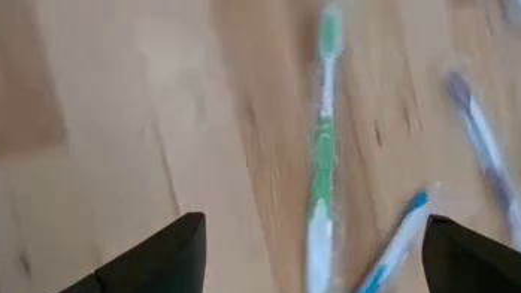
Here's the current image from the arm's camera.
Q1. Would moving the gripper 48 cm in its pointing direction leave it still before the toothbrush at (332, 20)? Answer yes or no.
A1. No

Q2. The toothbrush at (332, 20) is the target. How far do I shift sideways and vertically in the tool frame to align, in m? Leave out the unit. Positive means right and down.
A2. 0.027, -0.028

